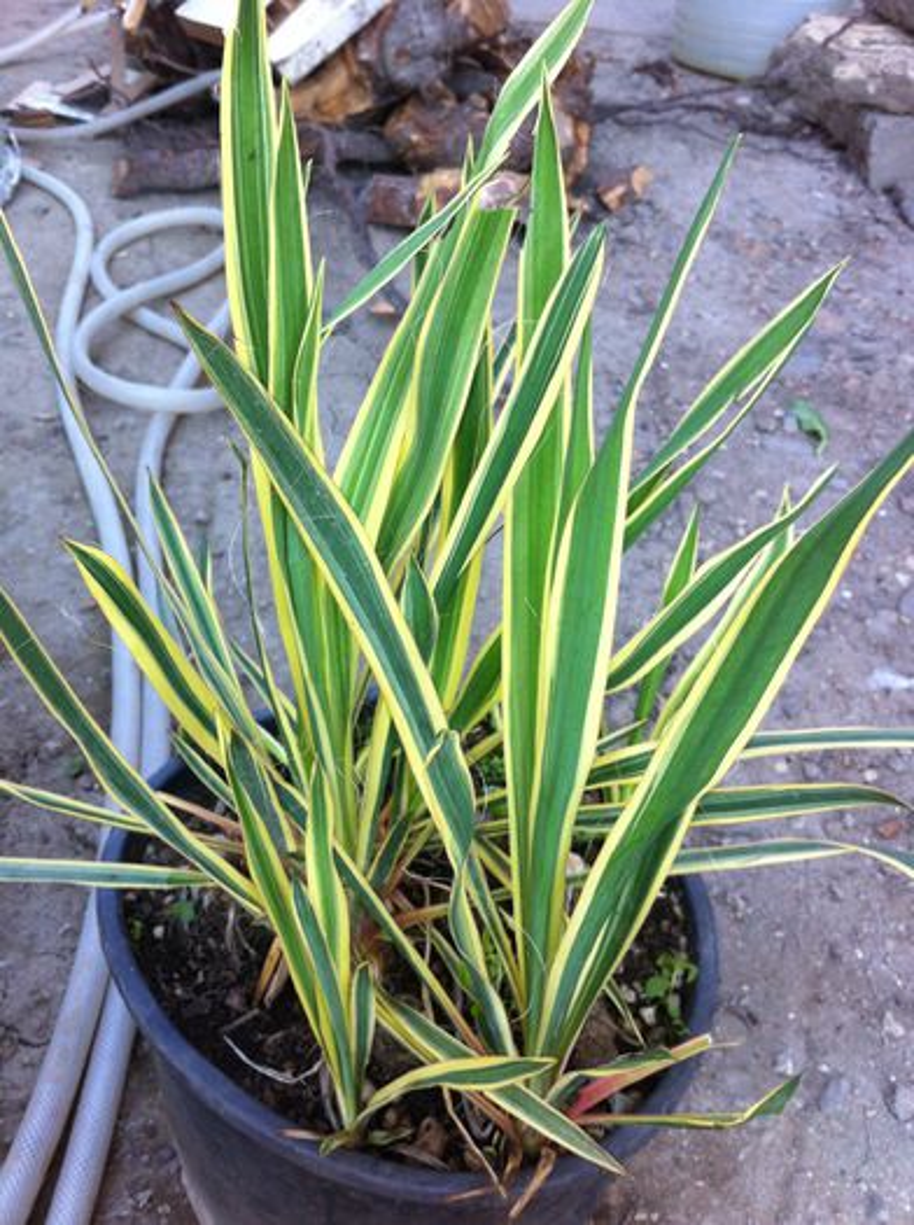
<question>What's the distance from my viewpoint to the pot rim at pixel <357, 1160>? A rough figure will do. Tell me briefly.</question>
<answer>Depth: 883 millimeters.</answer>
<question>I'd like the distance from the camera to the striped leaf at pixel <521, 411>. A rough figure will do. Tell me briefly.</question>
<answer>Roughly 833 millimeters from the viewpoint.</answer>
<question>What distance is the black plastic pot at pixel <346, 1184> from the camera at? A rough figure will do. Answer in a sentence.</question>
<answer>It's about 889 millimeters away.</answer>
<question>How far off is the point at <259, 418> from whoever took this picture? A rough figure will do. Tell me briefly.</question>
<answer>Somewhere near 745 millimeters.</answer>
<question>What's the camera depth reading for the point at <595, 642>? A rough figure will do. Answer in a sentence.</question>
<answer>Its depth is about 792 millimeters.</answer>
<question>I'm wondering how far the black plastic pot at pixel <346, 1184> is from the striped leaf at pixel <521, 411>. A rough figure will do. Answer in a sentence.</question>
<answer>That's roughly 371 millimeters.</answer>
